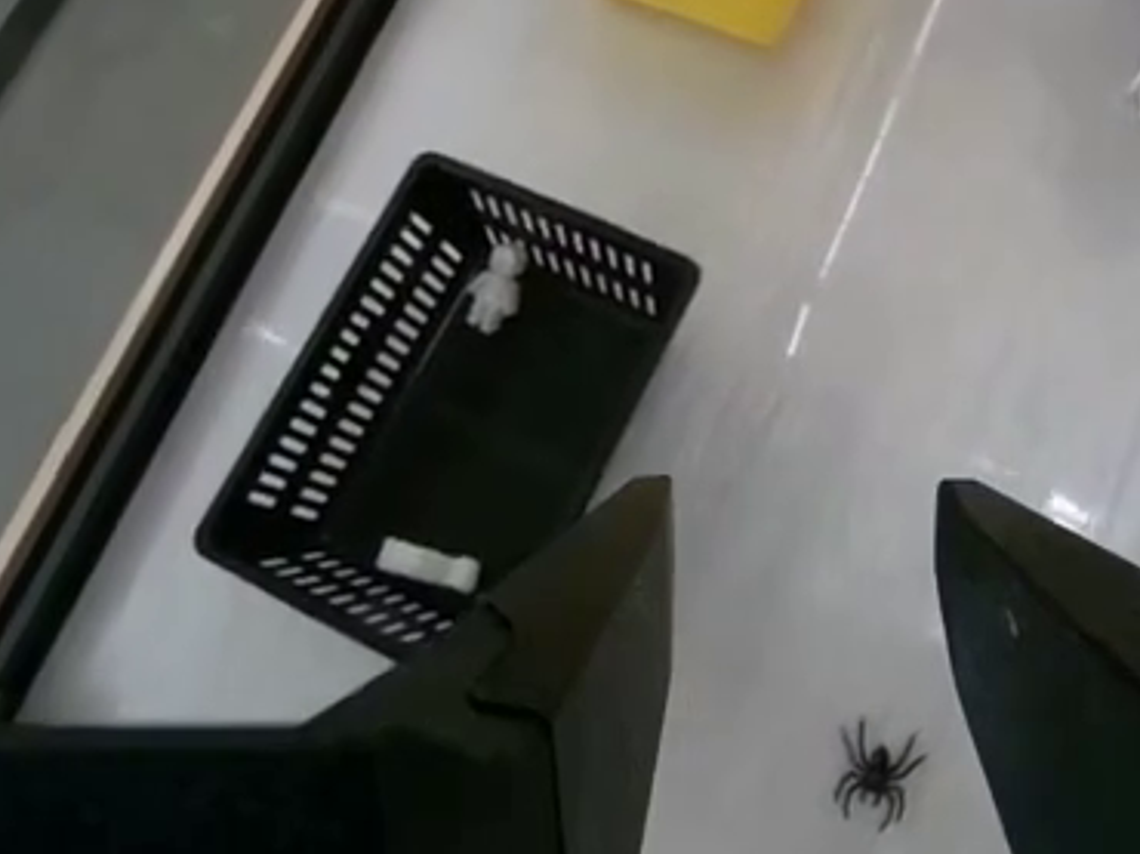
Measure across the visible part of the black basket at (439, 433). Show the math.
True size: about 15.5 cm
Edges: (331, 625), (570, 211)
Apparent size = sqrt((570 - 331)^2 + (625 - 211)^2) = 478 px
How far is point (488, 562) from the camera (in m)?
0.362
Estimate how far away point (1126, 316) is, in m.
0.373
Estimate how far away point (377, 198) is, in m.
0.414
